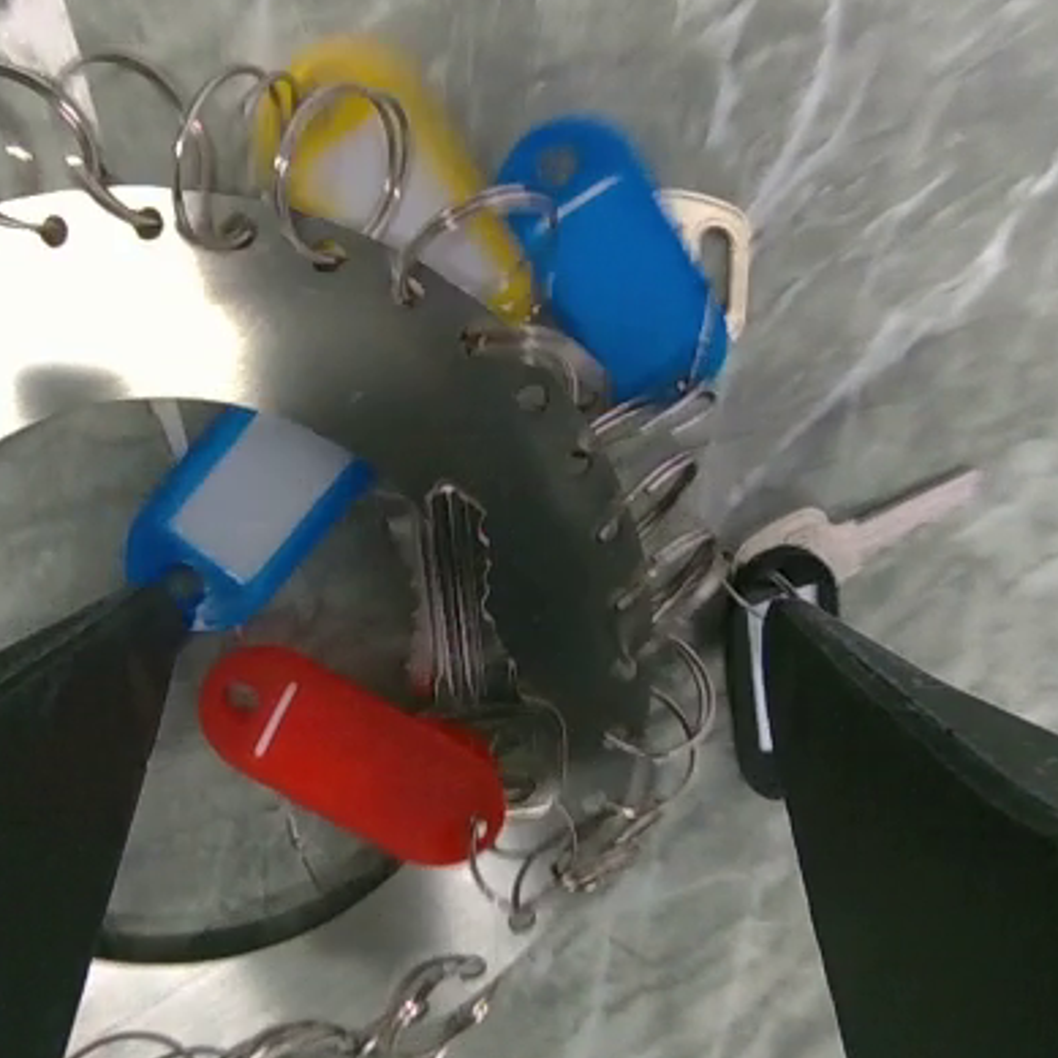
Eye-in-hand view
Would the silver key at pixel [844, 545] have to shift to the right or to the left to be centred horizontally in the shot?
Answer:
left
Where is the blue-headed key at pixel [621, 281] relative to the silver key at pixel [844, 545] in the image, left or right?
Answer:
left
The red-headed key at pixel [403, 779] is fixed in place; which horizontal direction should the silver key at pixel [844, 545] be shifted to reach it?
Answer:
left
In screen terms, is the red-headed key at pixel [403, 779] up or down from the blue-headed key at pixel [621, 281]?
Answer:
down
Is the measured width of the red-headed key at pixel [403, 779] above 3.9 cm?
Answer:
No.
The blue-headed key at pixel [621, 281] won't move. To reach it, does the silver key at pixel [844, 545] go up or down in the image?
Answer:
up
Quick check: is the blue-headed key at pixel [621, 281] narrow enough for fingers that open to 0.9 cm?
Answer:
No.
